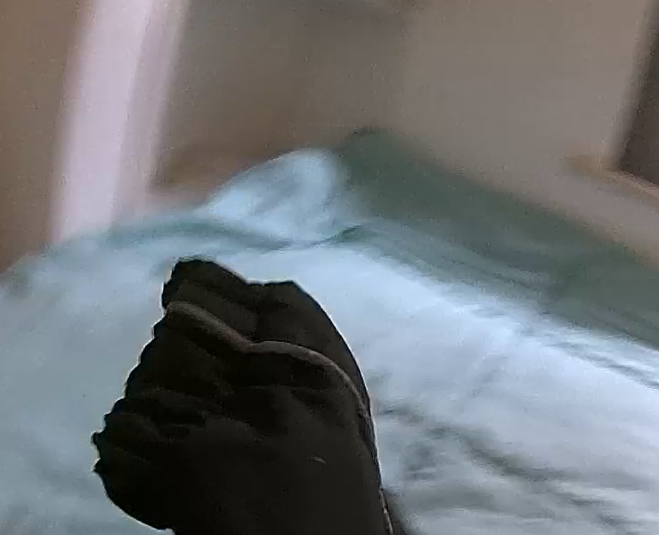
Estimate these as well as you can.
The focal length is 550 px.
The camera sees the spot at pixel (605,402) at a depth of 18.5 in.
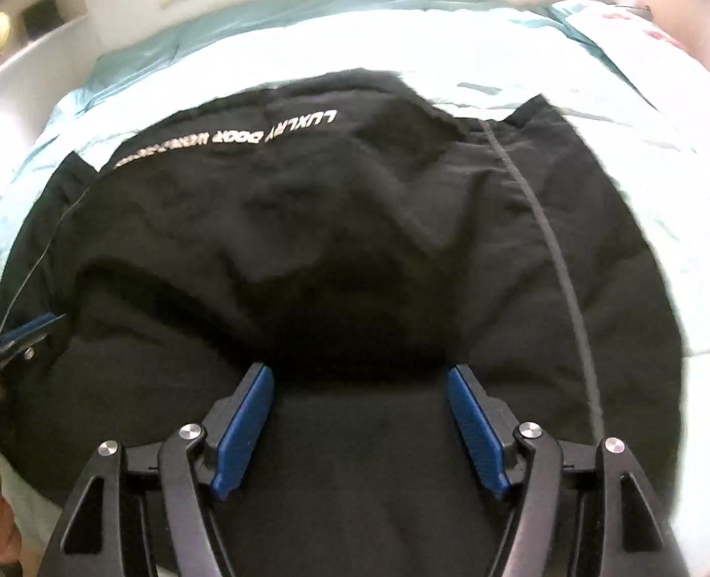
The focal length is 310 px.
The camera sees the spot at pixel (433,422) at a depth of 4.1 in.
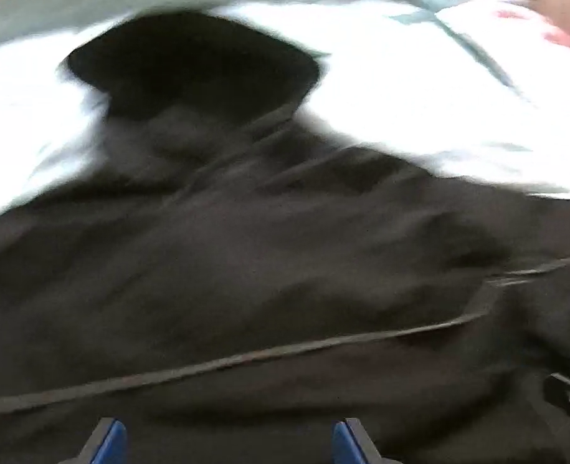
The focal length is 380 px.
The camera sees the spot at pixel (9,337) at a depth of 7.6 in.
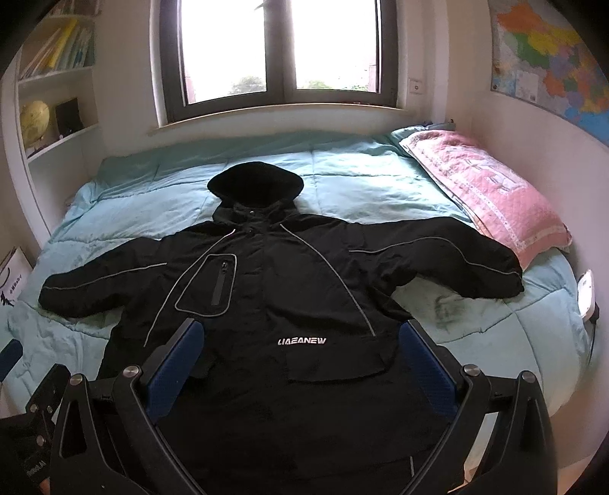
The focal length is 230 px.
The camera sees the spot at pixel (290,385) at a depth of 11.0 in.
